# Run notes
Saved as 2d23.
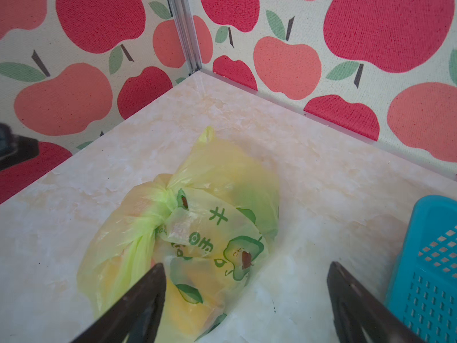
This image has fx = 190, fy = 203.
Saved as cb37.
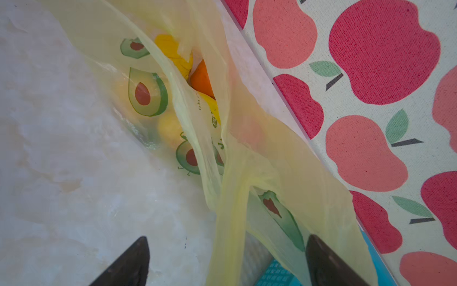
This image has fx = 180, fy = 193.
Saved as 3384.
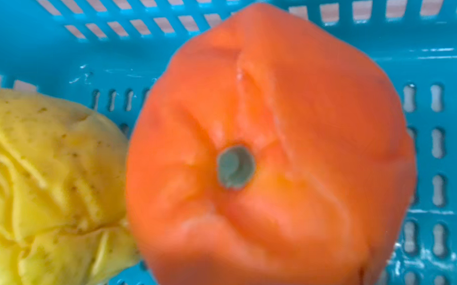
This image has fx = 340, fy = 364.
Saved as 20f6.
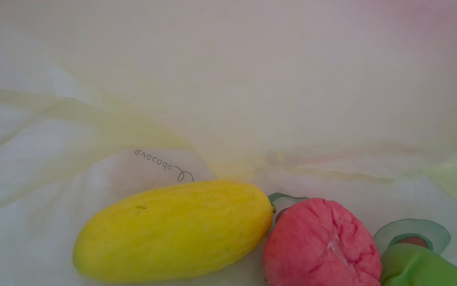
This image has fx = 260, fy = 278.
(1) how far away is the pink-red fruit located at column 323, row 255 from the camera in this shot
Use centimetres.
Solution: around 15.5 cm
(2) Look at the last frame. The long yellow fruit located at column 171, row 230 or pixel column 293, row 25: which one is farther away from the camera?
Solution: pixel column 293, row 25
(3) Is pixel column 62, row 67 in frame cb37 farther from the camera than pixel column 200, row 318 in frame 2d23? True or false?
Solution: true
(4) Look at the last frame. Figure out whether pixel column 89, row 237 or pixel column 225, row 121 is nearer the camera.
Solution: pixel column 89, row 237
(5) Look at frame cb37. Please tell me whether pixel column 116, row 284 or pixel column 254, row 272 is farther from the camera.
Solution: pixel column 254, row 272
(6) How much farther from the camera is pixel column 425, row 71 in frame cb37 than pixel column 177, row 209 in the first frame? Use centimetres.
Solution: 9.3 cm
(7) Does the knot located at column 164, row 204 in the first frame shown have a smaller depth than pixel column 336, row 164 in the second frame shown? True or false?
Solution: true
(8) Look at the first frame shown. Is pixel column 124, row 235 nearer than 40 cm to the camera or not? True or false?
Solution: true
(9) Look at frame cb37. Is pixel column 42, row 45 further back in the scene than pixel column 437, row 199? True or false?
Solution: false
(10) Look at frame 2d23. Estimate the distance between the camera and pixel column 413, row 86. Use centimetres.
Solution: around 31.0 cm
